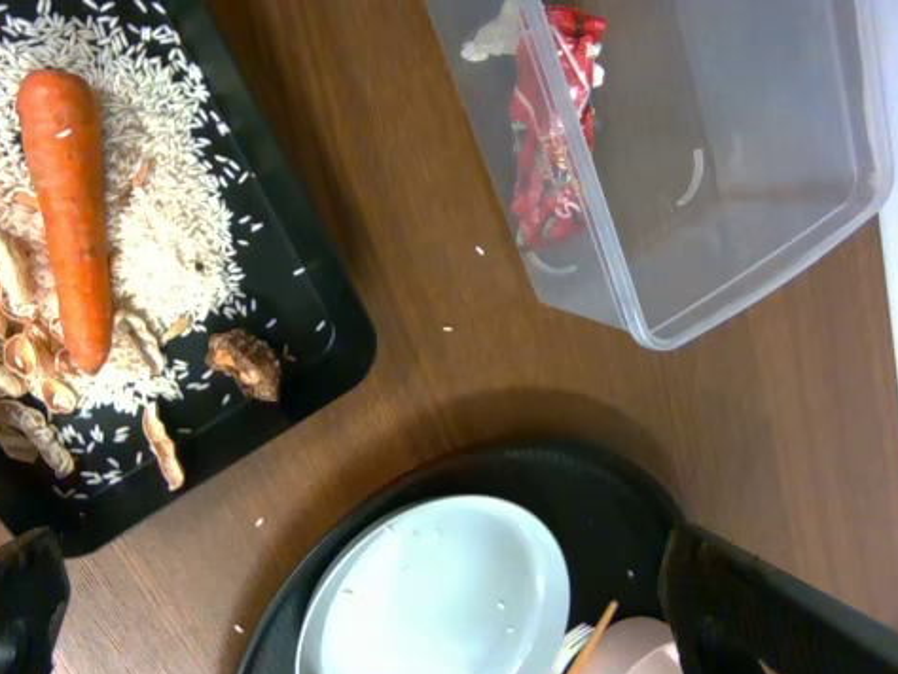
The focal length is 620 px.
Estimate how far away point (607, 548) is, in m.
0.43
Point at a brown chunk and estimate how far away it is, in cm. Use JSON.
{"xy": [243, 358], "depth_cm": 30.7}
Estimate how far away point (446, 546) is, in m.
0.39
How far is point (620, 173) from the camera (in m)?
0.39
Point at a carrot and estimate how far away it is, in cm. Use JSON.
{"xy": [57, 101], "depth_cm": 24.9}
